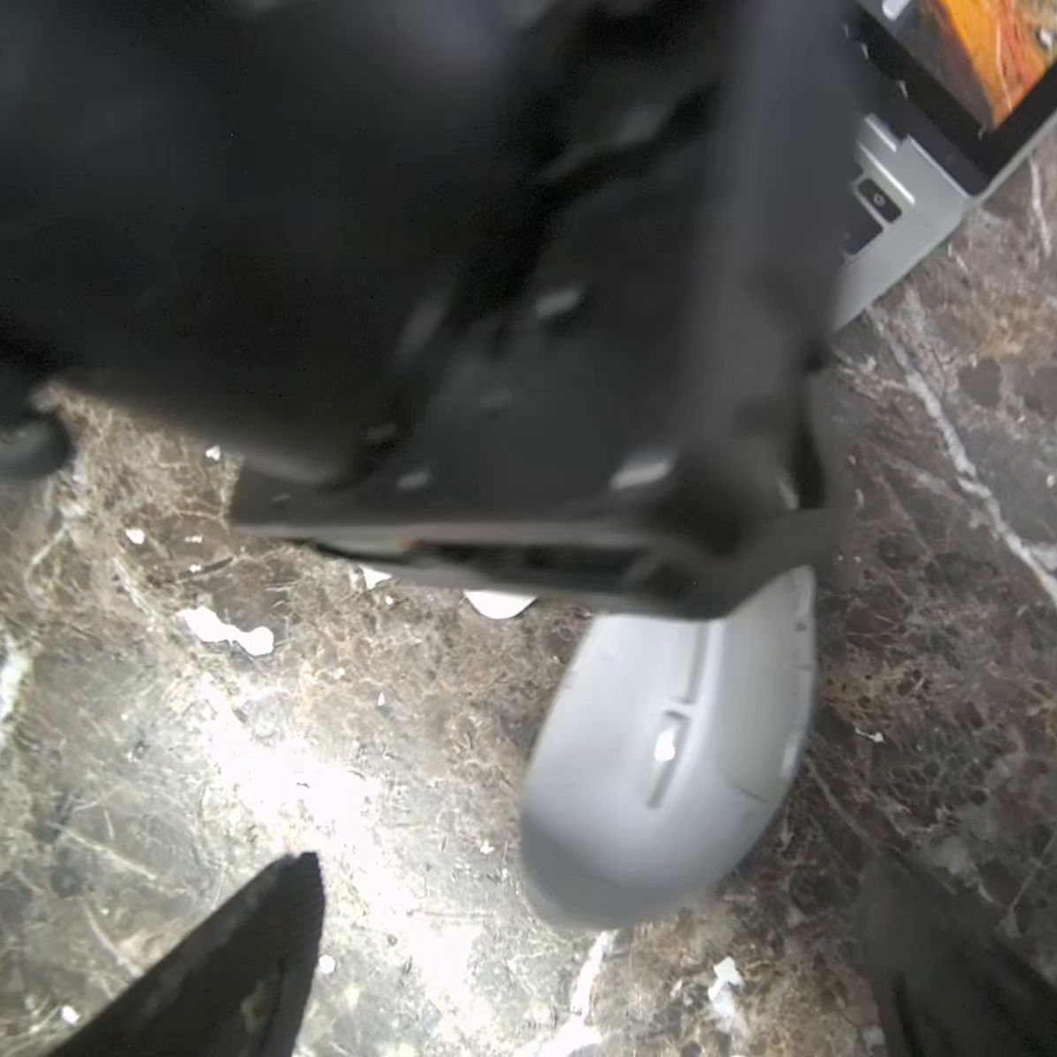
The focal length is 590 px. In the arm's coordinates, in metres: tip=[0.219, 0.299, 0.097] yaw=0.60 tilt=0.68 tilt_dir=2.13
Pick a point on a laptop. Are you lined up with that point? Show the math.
Laptop: pixel (971, 71)
Where the gripper would land if lowered vertically: (577, 788)
Error right in the picture ≈ 0.122 m
Error up in the picture ≈ 0.207 m
Picture right, in the arm's axes = (cos(yaw), sin(yaw)) = (cos(0.60), sin(0.60)) = (0.825, 0.565)
Picture up, in the arm's axes = (-sin(yaw), cos(yaw)) = (-0.565, 0.825)
Move = error right · picture right + error up · picture up = 0.122 · (0.825, 0.565) + 0.207 · (-0.565, 0.825) = (-0.016, 0.240) m
New position = tip + move = (0.219, 0.299) + (-0.016, 0.240) = (0.203, 0.539) m
Length of the move = √((-0.016)² + 0.240²) = 0.241 m
Lined up (within 0.02 m)? 0.241 ≥ 0.02, so no
